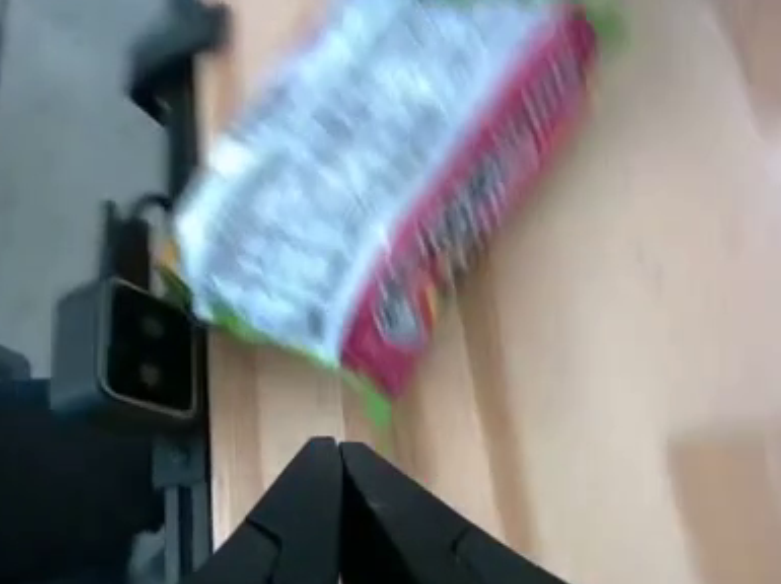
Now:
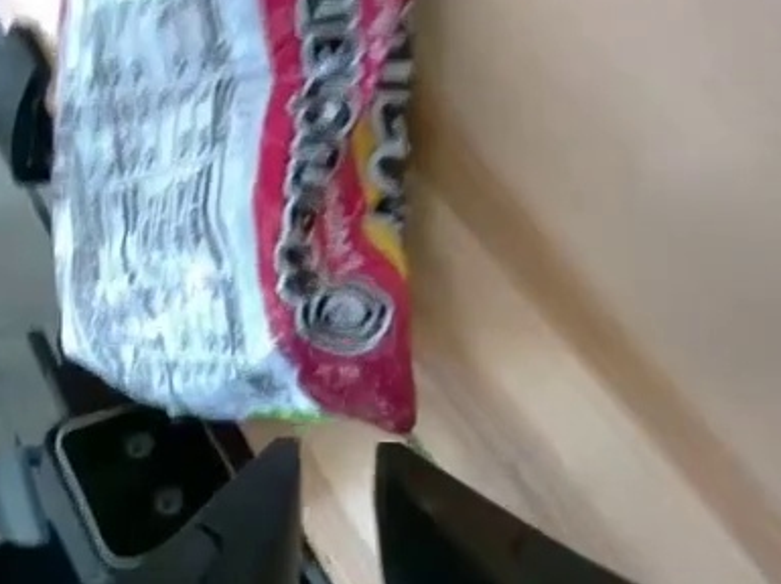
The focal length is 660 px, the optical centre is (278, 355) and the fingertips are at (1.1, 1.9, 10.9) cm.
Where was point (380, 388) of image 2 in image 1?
[390, 372]
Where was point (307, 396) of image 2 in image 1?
[338, 352]
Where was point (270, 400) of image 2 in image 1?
[315, 343]
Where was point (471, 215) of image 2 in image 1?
[468, 317]
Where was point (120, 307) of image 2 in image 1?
[255, 230]
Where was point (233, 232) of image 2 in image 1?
[373, 240]
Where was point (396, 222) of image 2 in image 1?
[442, 298]
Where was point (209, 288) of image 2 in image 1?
[332, 258]
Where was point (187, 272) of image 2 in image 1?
[325, 240]
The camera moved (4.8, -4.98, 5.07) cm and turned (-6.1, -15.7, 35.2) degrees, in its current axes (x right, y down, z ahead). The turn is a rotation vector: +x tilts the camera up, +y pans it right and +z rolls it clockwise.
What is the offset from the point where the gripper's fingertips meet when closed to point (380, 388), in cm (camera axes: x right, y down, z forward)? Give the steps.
Same point in image 1: (390, 372)
Lens distortion: small
Without the rotation = (390, 372) rotated by (6.1, 15.7, -35.2) degrees = (546, 172)
Parallax in y = 172 − 388 = -216 px
Pixels from centre = 172 − 355 = -183 px
Depth = (focal length × move down − pixels from centre × move ahead) / parallax = (660 × (-4.98) − (-183) × 5.07) / (-216) = (-3286.8 − (-927.81)) / (-216) = -2358.99 / (-216) = 10.9 cm
Right of the camera = (x − centre x) × depth / focal length = (380 − 278) × 10.9 / 660 = 1.7 cm
Down from the camera = (y − centre y) × depth / focal length = (388 − 355) × 10.9 / 660 = 0.5 cm
From the fingertips = (right, down, depth) − fingertips = (1.7, 0.5, 10.9) − (1.1, 1.9, 10.9) = (0.6, -1.4, 0.0) cm
Between the fingers? maybe
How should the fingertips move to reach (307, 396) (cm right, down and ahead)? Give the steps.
Same point in image 1: (338, 352)
Lens distortion: small
Without the rotation = (338, 352) rotated by (6.1, 15.7, -35.2) degrees = (484, 190)
Parallax in y = 190 − 396 = -206 px
Pixels from centre = 190 − 355 = -165 px
Depth = (focal length × move down − pixels from centre × move ahead) / parallax = (660 × (-4.98) − (-165) × 5.07) / (-206) = (-3286.8 − (-836.55)) / (-206) = -2450.25 / (-206) = 11.9 cm
Right of the camera = (x − centre x) × depth / focal length = (307 − 278) × 11.9 / 660 = 0.5 cm
Down from the camera = (y − centre y) × depth / focal length = (396 − 355) × 11.9 / 660 = 0.7 cm
From the fingertips = (right, down, depth) − fingertips = (0.5, 0.7, 11.9) − (1.1, 1.9, 10.9) = (-0.6, -1.2, 1.0) cm
Between the fingers? maybe
